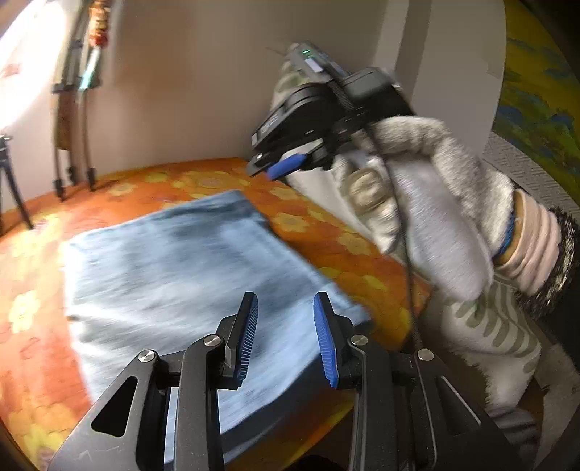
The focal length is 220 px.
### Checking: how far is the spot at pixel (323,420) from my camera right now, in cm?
16.9 centimetres

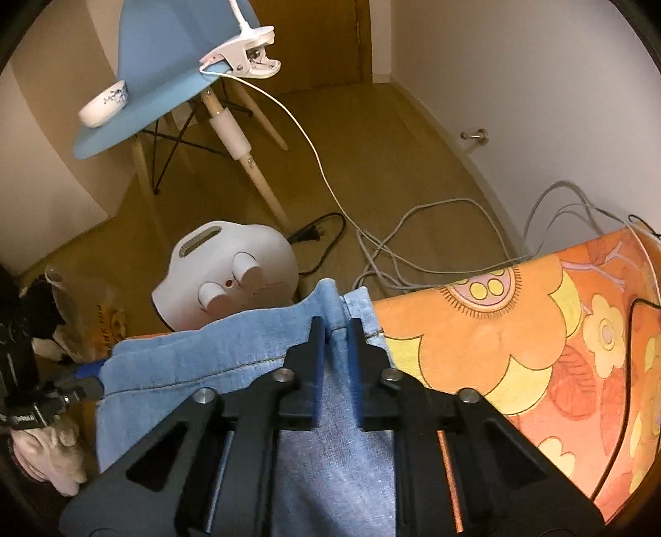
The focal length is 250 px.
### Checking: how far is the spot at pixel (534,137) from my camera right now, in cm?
35.1 centimetres

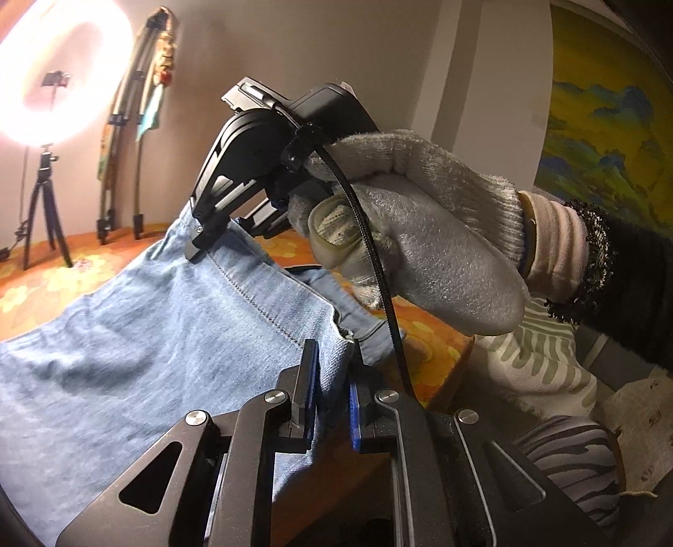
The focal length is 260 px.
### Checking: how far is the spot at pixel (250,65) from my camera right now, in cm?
43.0 centimetres

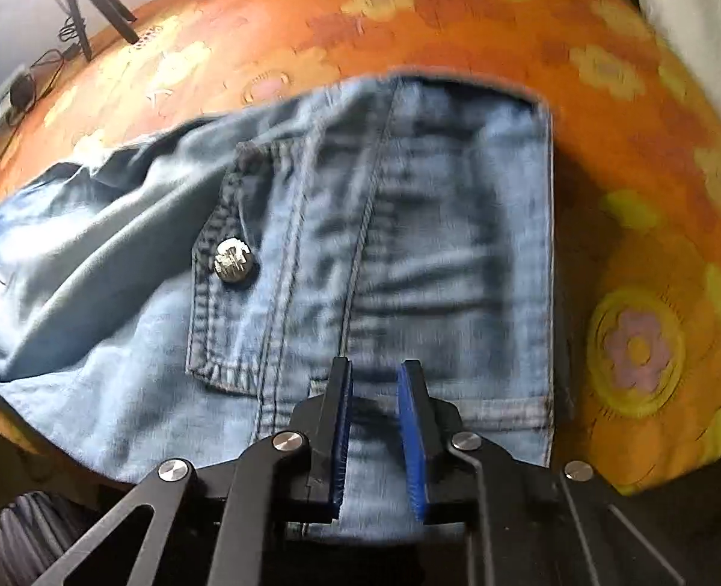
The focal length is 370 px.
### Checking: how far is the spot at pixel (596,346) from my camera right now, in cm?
14.7 centimetres

